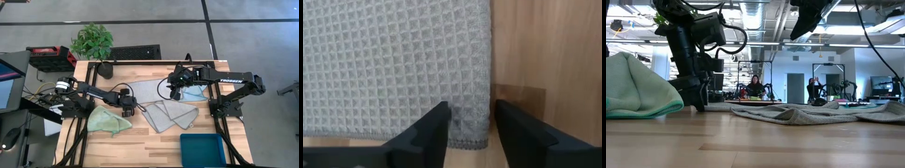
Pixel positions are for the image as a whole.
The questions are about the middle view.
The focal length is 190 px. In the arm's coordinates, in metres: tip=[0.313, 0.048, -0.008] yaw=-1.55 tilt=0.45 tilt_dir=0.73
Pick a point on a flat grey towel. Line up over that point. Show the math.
Flat grey towel: at (375, 45)
Where the gripper would land: (470, 109)
Gap right in the image ≈ -0.059 m
Gap up in the image ≈ 0.038 m
Image right, in the arm's axes = (cos(yaw), sin(yaw)) = (cos(-1.55), sin(-1.55)) = (0.021, -1.000)
Image up, in the arm's axes = (-sin(yaw), cos(yaw)) = (1.000, 0.021)
Move = gap right × image right + gap up × image up = -0.059 × (0.021, -1.000) + 0.038 × (1.000, 0.021) = (0.037, 0.060) m
Target = tip + move = (0.313, 0.048) + (0.037, 0.060) = (0.350, 0.108) m
Length of the move = √(0.037² + 0.060²) = 0.070 m
Lined up before moving (within 0.02 m)? 0.070 ≥ 0.02, so no
